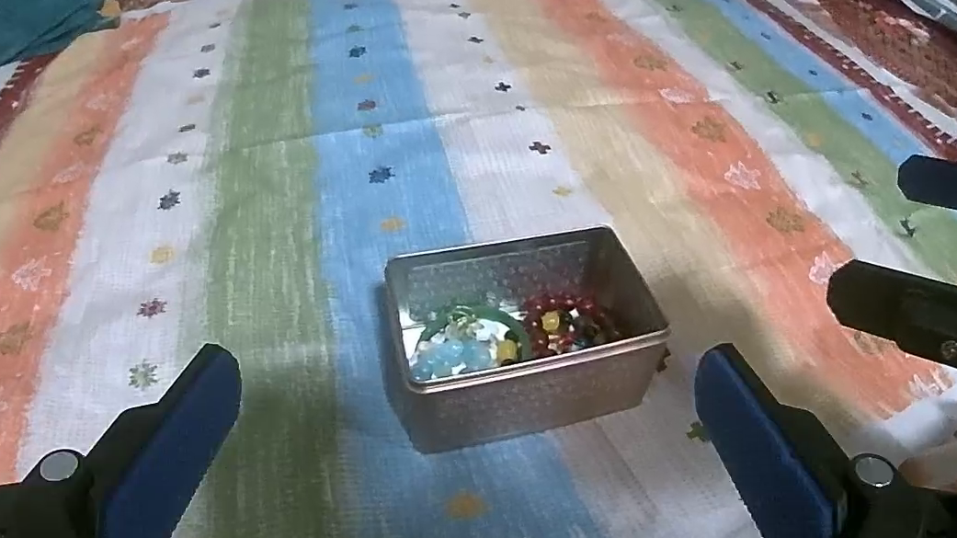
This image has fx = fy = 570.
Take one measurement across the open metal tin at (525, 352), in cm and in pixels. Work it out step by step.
Physical size ≈ 11.6 cm
Opposite edges: (510, 240), (537, 433)
Size in pixels = √((537 − 510)² + (433 − 240)²) = 195 px
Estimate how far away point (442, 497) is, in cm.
26.5
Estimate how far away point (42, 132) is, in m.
0.513
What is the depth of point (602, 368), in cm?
27.8
